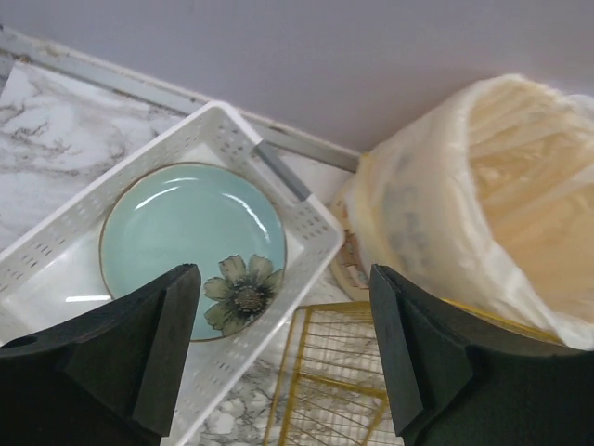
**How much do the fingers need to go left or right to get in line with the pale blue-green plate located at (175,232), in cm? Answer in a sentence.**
With respect to the gripper tips, the lateral displacement of the pale blue-green plate located at (175,232) is 13.1 centimetres left.

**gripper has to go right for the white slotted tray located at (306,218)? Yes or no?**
yes

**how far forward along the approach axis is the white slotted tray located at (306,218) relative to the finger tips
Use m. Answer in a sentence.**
The gripper's remaining advance to be level with the white slotted tray located at (306,218) is 0.204 metres.

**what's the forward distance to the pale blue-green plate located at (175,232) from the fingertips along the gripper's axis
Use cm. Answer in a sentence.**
In the gripper's forward direction, the gap from the tips to the pale blue-green plate located at (175,232) measures 17.3 centimetres.

